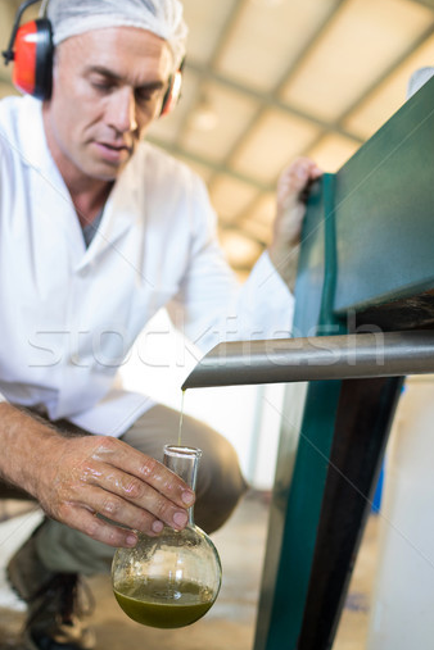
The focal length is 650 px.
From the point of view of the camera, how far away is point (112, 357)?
122 centimetres

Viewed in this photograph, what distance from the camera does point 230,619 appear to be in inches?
54.1

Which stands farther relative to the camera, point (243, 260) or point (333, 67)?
point (243, 260)

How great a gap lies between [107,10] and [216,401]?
297 cm

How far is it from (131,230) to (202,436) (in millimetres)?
416

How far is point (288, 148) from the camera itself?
4.97 m

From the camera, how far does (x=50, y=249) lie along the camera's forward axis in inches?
44.2

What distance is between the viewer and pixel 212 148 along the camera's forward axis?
18.6 ft

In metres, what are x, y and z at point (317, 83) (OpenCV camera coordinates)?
(0.63, -1.52, 4.13)

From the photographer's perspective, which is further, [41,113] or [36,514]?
[36,514]

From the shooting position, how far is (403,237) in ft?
1.90

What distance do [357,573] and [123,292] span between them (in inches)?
47.2

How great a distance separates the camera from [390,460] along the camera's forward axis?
938 mm

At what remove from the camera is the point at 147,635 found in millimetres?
1189

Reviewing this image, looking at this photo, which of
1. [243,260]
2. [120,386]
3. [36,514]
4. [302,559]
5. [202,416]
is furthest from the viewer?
[243,260]

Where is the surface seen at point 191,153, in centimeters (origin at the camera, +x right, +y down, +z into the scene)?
(-23, -158, 598)

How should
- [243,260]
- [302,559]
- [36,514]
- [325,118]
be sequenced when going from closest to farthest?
[302,559] < [36,514] < [325,118] < [243,260]

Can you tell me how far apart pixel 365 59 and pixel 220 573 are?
3.56 metres

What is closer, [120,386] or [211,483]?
[211,483]

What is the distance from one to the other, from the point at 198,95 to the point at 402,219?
4579 mm

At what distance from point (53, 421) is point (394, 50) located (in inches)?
122

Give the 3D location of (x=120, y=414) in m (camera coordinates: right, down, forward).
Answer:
(-0.18, 0.17, 1.20)

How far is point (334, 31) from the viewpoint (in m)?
3.56
